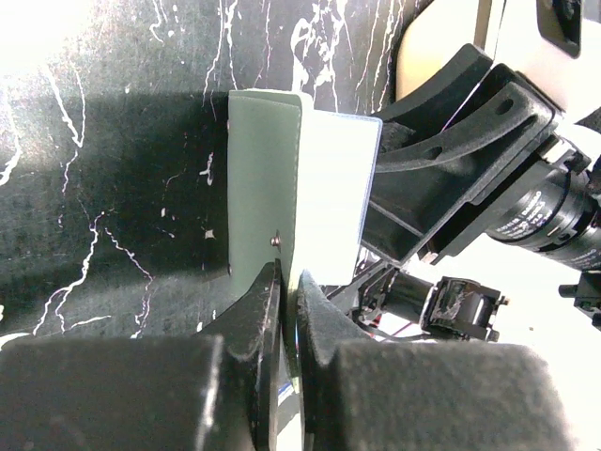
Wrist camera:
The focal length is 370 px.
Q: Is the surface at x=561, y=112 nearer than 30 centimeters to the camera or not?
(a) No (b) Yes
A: b
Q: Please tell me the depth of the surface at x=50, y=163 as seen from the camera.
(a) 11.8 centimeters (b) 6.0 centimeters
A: a
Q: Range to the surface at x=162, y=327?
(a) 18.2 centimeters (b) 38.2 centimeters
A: a
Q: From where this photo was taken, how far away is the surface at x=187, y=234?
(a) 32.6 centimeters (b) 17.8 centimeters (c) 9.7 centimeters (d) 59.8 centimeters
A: b
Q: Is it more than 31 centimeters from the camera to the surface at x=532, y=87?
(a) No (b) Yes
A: a
